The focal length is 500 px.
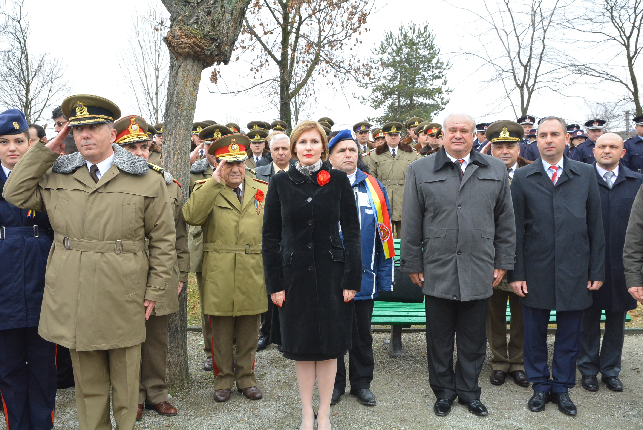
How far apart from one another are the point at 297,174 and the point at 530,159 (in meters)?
7.06

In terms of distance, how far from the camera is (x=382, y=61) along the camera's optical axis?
18312 mm

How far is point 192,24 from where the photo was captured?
172 inches

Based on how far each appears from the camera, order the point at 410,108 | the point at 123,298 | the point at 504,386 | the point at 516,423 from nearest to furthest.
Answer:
1. the point at 123,298
2. the point at 516,423
3. the point at 504,386
4. the point at 410,108

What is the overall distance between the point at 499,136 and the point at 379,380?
109 inches

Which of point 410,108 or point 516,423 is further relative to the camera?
point 410,108

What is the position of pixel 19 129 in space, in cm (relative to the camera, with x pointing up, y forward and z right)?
(64, 375, -228)

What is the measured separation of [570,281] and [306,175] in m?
2.45

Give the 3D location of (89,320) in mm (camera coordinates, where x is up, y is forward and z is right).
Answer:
(-683, 3203, -1494)

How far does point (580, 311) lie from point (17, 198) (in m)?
4.49

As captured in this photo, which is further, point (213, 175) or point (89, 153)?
point (213, 175)

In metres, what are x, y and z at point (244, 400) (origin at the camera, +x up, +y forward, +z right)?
(-1.63, 4.38, -0.68)

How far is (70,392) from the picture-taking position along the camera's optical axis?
4566mm

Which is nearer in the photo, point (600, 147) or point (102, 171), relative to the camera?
point (102, 171)

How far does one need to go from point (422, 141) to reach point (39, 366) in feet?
24.9

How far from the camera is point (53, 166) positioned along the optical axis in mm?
3414

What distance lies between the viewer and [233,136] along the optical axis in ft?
14.0

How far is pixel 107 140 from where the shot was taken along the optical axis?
3.42 m

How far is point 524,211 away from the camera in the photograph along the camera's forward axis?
175 inches

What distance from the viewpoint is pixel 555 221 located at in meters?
4.27

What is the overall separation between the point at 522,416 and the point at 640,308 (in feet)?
15.7

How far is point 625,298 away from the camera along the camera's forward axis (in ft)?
15.2

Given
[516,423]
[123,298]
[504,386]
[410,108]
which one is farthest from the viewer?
[410,108]
